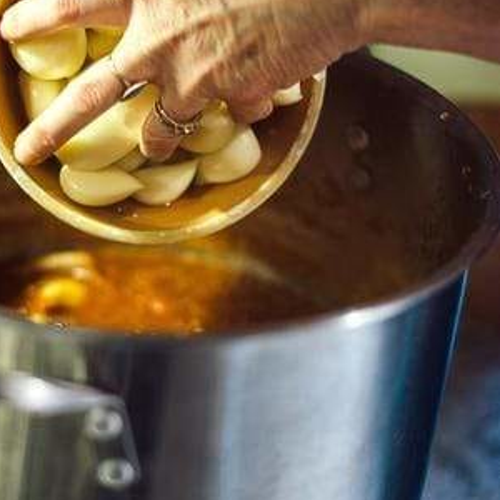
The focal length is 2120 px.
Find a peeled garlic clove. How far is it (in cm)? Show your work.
Pixel: (109, 134)
Edge pixels: (64, 164), (155, 97)
Apparent size = √((155 - 64)² + (164 - 97)²) = 113 px
Real size ≈ 4.5 cm
Distance = focal length · real size / apparent size = 2120 · 4.5 / 113 = 84.4 cm
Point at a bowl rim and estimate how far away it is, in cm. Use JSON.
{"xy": [74, 209], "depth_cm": 82.6}
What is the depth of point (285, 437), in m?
0.682
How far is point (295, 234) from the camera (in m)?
0.964
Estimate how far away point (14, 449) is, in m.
0.676
